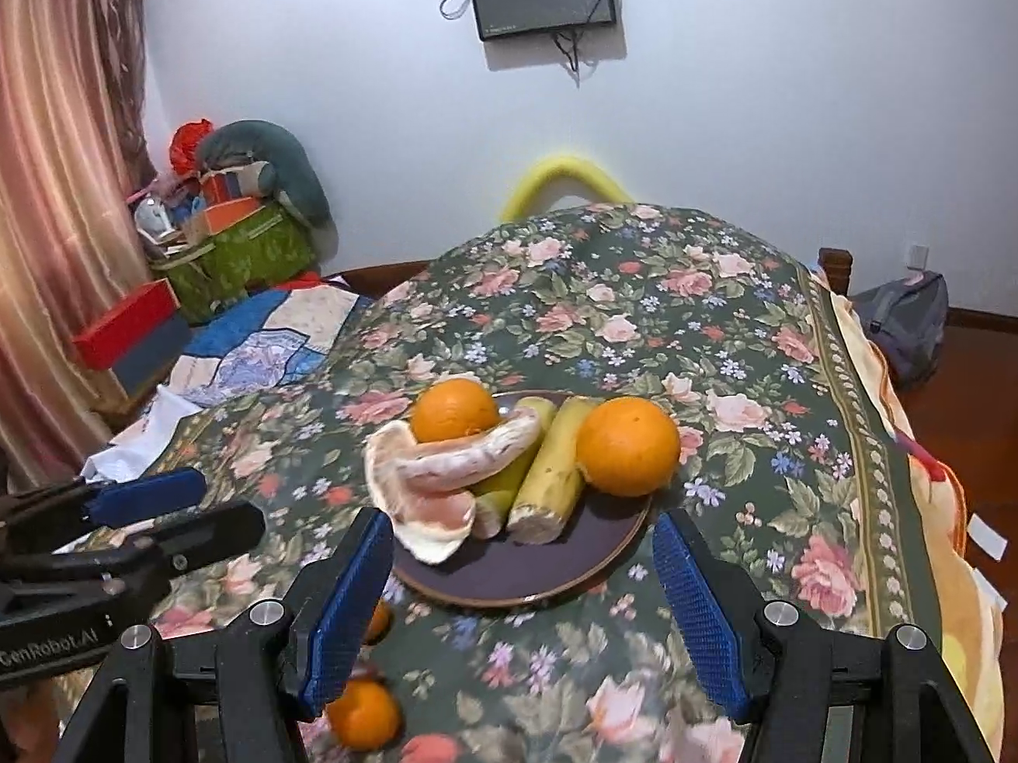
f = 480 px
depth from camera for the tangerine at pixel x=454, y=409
That's 12.7 inches.
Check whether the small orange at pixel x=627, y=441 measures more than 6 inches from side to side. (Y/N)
N
